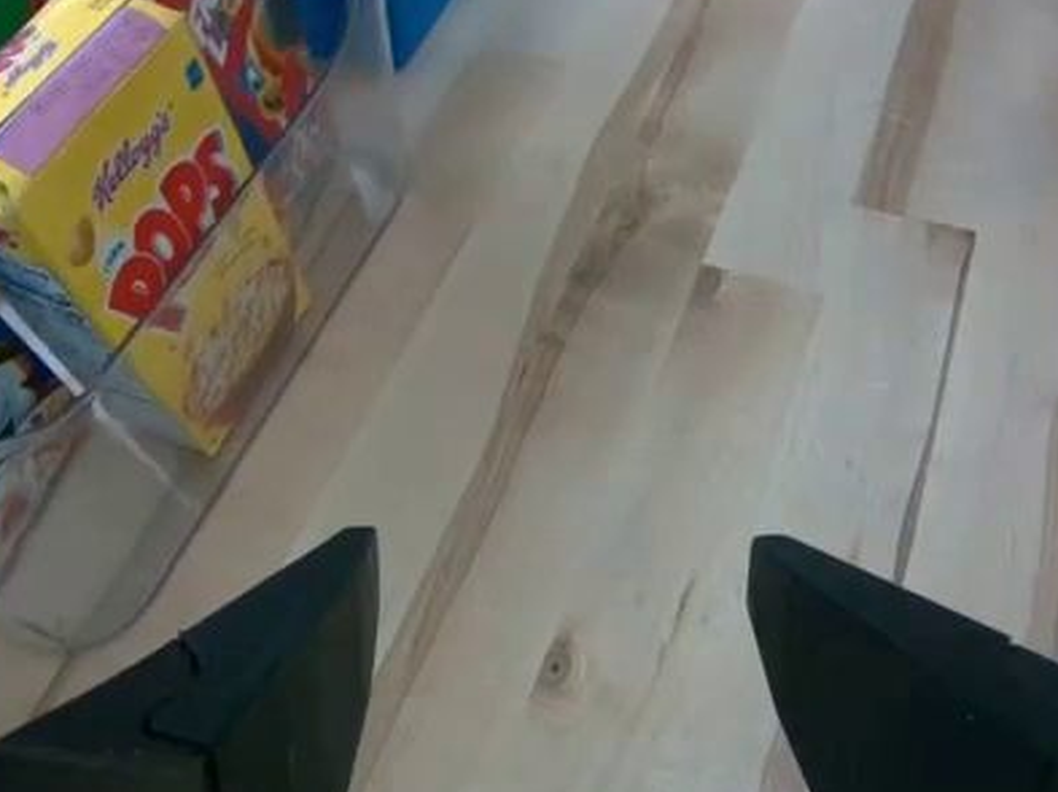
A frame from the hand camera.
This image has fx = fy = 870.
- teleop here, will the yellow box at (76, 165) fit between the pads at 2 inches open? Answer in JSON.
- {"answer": false}
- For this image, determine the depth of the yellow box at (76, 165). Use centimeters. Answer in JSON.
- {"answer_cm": 20.7}
